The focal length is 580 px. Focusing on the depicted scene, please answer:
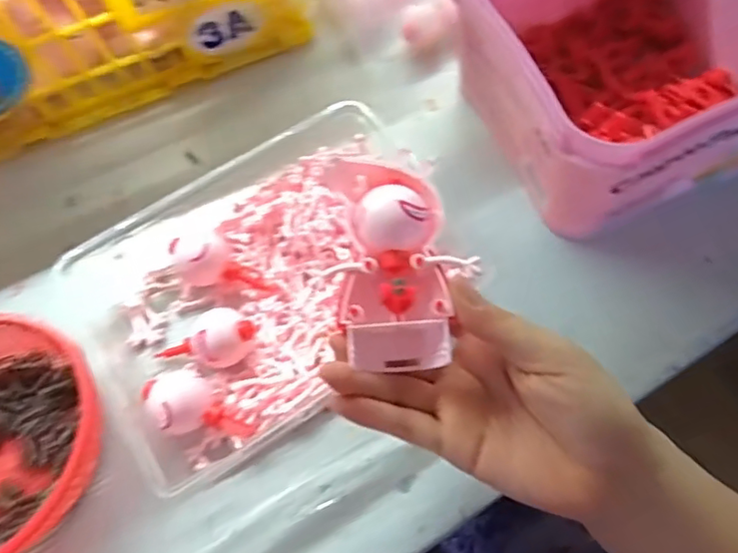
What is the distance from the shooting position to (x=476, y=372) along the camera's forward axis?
10.90 inches

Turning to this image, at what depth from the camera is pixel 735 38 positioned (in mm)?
377

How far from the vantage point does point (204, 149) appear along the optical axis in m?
0.445

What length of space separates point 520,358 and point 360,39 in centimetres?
31.3

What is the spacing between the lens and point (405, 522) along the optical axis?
12.65 inches

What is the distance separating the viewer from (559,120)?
28.9 cm

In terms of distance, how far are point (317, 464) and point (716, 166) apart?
1.019 ft

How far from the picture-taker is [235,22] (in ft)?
1.474

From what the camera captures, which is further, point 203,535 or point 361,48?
point 361,48

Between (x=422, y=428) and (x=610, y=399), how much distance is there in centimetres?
8.3

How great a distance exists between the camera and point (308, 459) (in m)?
0.338

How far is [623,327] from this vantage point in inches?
14.21

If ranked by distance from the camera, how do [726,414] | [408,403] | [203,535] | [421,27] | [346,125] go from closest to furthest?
1. [408,403]
2. [203,535]
3. [346,125]
4. [421,27]
5. [726,414]

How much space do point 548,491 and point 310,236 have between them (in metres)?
0.206

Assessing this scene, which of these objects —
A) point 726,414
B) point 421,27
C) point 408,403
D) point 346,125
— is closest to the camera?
point 408,403

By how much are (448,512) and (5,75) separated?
411 millimetres

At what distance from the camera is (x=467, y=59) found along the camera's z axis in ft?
1.291

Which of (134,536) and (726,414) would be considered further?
(726,414)

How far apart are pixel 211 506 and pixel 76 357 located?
11.2cm

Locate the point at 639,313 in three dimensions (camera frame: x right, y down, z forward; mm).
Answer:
(175, 24, 363)

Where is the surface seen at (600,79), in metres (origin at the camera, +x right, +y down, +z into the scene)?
(0.170, -0.145, 0.404)

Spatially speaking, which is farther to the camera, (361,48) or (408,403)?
(361,48)

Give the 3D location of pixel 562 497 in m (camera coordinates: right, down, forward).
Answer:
(0.086, 0.097, 0.254)
